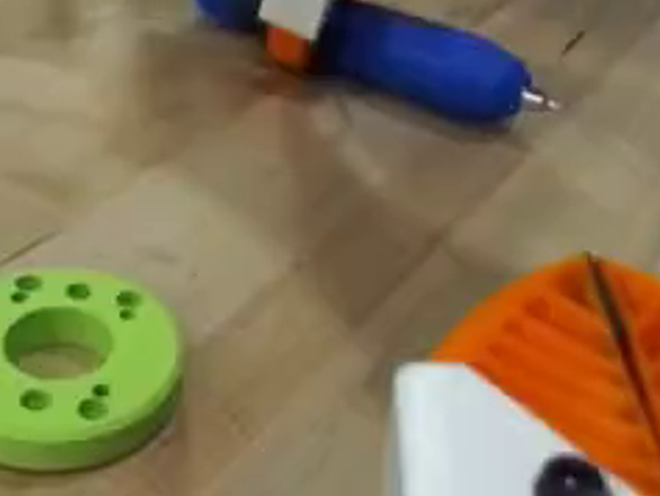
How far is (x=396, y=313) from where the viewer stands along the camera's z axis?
1.428ft

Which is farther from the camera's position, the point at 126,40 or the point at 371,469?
the point at 126,40

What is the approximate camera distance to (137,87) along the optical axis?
1.827 feet

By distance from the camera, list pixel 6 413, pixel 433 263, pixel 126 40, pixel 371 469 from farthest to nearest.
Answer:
pixel 126 40 → pixel 433 263 → pixel 371 469 → pixel 6 413

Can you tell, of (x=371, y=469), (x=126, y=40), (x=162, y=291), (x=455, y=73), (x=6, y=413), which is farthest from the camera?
(x=126, y=40)

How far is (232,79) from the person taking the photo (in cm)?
58.0

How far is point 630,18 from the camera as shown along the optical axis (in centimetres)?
73.3

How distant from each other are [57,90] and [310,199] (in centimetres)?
15.6

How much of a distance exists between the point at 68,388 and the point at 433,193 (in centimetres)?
23.1

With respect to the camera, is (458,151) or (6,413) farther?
(458,151)

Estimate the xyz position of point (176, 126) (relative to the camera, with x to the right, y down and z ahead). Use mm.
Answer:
(-80, -63, 531)

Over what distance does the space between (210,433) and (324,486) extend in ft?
0.15

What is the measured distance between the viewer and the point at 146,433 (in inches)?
14.01

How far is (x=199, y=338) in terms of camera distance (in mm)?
406

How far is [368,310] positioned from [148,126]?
0.556 ft

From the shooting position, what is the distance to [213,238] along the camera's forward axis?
45.9 cm

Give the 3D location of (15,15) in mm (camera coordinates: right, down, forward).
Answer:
(-187, -138, 606)

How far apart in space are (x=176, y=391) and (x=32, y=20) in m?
0.32

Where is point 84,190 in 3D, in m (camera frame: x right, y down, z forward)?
(-0.114, -0.027, 0.475)

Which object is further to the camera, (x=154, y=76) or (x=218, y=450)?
(x=154, y=76)

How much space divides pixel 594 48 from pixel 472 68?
6.73 inches

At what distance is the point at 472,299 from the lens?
1.476 feet

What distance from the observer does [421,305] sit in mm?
441
